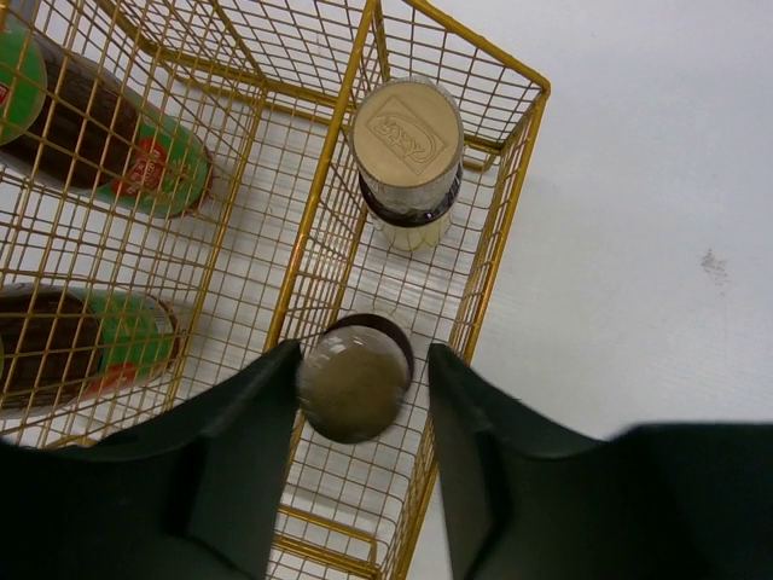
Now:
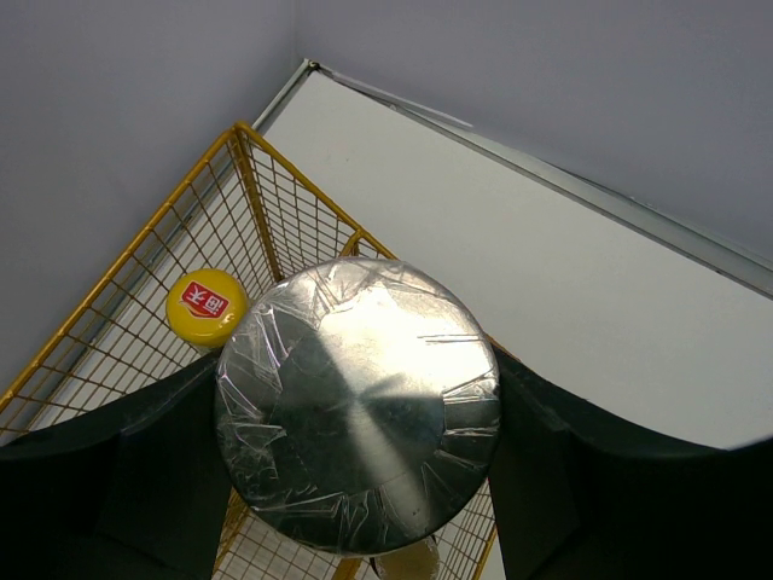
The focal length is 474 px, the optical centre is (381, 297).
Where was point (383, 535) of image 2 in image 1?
moved
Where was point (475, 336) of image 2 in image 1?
moved
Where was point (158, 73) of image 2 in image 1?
out of view
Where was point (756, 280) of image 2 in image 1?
out of view
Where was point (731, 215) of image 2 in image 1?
out of view
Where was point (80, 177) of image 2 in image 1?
out of view
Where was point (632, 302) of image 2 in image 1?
out of view
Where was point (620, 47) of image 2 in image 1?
out of view
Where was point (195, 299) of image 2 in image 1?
moved
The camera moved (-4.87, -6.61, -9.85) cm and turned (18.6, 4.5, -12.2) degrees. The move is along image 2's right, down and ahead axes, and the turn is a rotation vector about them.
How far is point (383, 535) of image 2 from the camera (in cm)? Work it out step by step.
Match in image 1: it moved, so can't triangulate
Depth by eye: about 10.5 cm
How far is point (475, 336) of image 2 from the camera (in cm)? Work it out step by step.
Match in image 1: it moved, so can't triangulate
Depth by eye: about 11.6 cm
